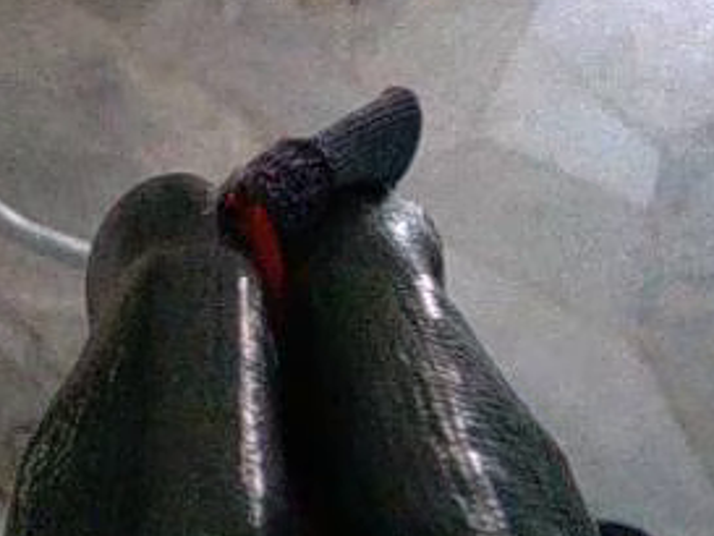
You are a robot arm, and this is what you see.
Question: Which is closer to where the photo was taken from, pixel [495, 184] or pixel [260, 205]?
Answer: pixel [260, 205]

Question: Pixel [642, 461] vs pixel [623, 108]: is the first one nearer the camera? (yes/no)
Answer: yes

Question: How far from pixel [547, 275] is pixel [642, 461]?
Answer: around 16.3 cm

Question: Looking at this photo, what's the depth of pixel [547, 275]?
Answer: around 87.5 cm

